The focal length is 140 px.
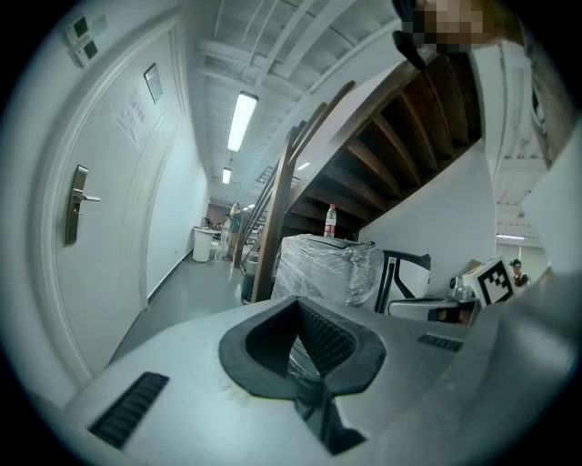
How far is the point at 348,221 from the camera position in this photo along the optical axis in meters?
1.90

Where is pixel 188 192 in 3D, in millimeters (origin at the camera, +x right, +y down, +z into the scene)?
(-1863, -699, 2051)

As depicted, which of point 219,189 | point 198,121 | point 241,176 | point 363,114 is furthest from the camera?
point 219,189

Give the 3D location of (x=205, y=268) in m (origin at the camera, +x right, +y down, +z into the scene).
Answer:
(-1.877, 0.777, 2.579)

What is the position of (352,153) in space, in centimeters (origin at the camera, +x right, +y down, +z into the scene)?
(45.5, -60.3, 92.5)

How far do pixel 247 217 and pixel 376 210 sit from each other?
2587mm

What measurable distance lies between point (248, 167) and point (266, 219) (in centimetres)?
251.1

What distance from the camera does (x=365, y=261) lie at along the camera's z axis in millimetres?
671

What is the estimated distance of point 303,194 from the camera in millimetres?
1251

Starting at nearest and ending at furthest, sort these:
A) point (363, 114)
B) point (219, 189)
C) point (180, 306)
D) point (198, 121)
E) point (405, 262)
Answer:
point (363, 114) < point (405, 262) < point (180, 306) < point (198, 121) < point (219, 189)

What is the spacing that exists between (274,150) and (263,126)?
597 millimetres

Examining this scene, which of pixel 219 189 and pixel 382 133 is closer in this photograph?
pixel 382 133

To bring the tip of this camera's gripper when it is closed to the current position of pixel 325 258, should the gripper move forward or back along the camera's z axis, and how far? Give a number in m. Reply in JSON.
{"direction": "forward", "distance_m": 0.593}

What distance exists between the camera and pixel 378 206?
1.50 m

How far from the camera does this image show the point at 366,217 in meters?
1.73

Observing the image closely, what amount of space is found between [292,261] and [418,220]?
148.9 centimetres

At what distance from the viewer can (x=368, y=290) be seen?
68.0 cm

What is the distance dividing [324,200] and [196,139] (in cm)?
208.7

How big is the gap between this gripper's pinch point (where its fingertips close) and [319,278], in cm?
62.8

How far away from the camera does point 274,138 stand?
2.02 meters

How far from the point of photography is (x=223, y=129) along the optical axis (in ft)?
6.17

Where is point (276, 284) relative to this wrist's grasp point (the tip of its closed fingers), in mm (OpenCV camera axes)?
(-130, 343, 875)

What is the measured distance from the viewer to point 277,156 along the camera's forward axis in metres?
2.52

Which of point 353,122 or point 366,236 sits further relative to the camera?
point 366,236

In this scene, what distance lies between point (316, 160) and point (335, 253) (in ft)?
2.86

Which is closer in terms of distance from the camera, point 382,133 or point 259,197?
point 382,133

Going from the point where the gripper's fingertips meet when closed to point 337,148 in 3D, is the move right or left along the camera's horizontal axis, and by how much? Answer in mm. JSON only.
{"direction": "right", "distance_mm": 321}
